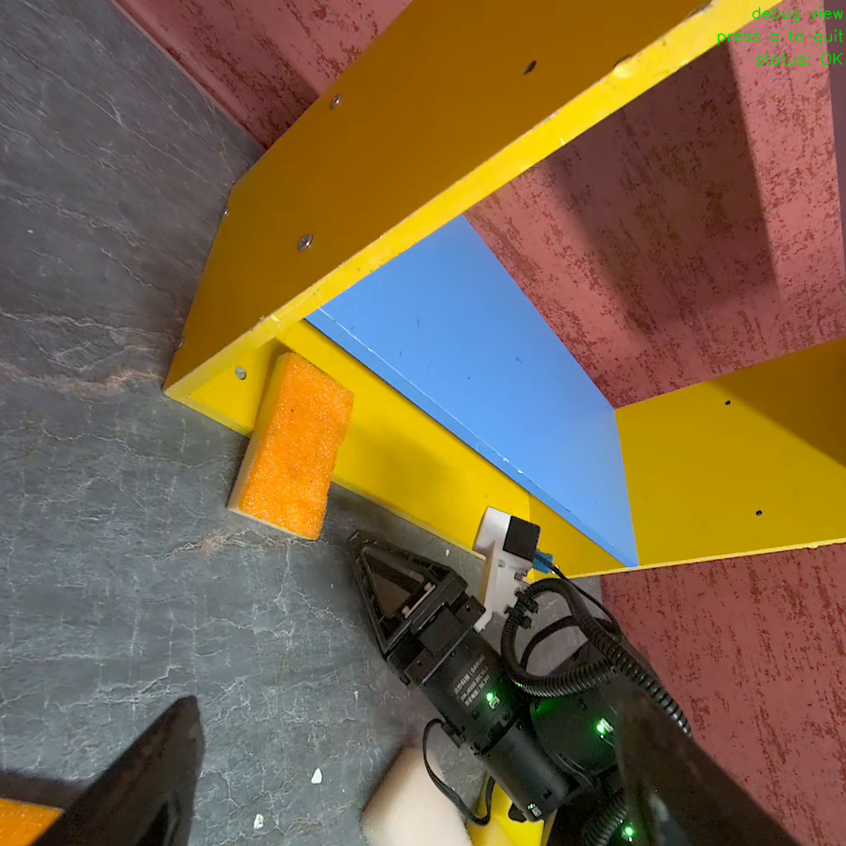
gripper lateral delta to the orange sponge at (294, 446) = 82 mm left
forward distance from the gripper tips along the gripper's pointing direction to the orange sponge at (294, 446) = 266 mm
